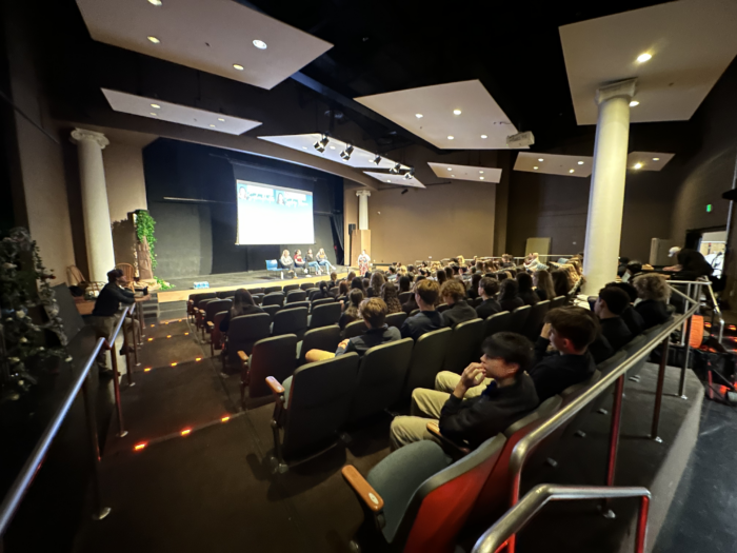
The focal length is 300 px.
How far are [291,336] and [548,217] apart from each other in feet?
44.2

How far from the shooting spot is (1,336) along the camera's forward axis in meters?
2.90

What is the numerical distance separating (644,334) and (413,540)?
250cm

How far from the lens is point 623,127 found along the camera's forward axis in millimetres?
5133

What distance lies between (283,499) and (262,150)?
9.61 m

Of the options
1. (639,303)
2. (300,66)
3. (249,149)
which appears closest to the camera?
(639,303)

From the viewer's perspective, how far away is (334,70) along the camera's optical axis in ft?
21.0

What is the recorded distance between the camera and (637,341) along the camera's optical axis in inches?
85.4

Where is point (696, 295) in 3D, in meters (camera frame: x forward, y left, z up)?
(4.74, -5.11, -0.30)

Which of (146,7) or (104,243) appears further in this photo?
(104,243)

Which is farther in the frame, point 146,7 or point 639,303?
point 146,7

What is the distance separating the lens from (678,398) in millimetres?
2801

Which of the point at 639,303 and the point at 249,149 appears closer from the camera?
the point at 639,303

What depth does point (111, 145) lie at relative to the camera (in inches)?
329

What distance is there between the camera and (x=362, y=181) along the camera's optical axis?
13.8m

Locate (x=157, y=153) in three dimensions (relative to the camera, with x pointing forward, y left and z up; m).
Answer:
(9.82, 6.81, 3.98)

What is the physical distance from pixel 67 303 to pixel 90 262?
3.08 meters

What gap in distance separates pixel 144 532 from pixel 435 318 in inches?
92.7

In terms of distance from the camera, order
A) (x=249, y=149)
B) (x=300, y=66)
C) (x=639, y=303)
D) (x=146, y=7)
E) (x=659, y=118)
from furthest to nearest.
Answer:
(x=249, y=149) > (x=659, y=118) > (x=300, y=66) > (x=146, y=7) > (x=639, y=303)

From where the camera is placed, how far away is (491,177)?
1212 centimetres

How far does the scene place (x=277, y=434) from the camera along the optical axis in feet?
6.73

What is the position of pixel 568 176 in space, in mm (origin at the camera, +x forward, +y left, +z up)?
(12312, -8074, 4047)

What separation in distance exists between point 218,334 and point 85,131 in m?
6.71
